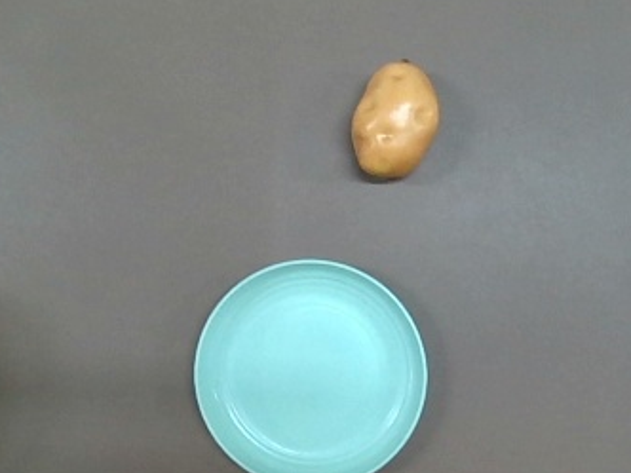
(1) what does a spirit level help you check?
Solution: it helps you check whether a surface is perfectly horizontal or vertical.
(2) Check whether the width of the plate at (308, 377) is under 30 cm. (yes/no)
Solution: Yes.
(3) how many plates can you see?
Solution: there's just one plate.
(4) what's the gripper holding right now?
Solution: it doesn't look like it's holding anything, and no gripper is clearly in view.
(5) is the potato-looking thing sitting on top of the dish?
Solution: no, it's lying on the grey surface, not on the dish.
